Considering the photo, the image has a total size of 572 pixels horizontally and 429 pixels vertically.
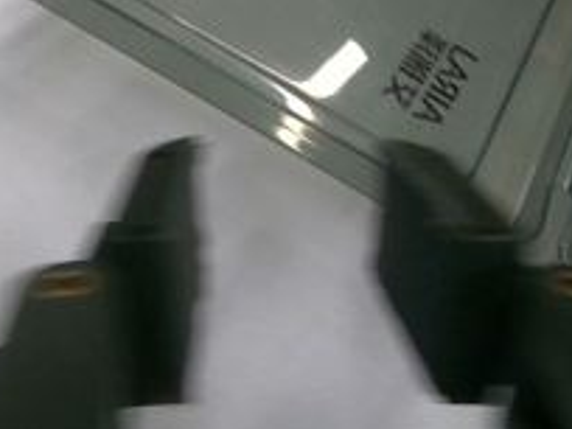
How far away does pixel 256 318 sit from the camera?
5.25 inches

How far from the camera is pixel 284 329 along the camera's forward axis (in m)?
0.13

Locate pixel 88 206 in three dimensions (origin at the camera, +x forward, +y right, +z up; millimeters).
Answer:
(137, -45, 2)

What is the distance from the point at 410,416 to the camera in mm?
130

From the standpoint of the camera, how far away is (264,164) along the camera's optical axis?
0.15m

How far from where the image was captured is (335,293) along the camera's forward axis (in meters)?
0.14

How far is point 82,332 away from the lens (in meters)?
0.07

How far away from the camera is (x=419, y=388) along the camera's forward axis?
134 millimetres

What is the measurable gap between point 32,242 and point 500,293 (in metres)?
0.10

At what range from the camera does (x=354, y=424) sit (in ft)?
0.42

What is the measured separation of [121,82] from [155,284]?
9.1 cm

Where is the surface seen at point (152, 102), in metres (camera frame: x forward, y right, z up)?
(0.155, -0.034, 0.028)

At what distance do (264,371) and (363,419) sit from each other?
0.02 metres

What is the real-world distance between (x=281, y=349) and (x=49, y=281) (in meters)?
0.07

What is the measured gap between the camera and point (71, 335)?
0.223 ft

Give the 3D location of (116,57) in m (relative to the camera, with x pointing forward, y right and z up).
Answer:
(0.159, -0.045, 0.041)
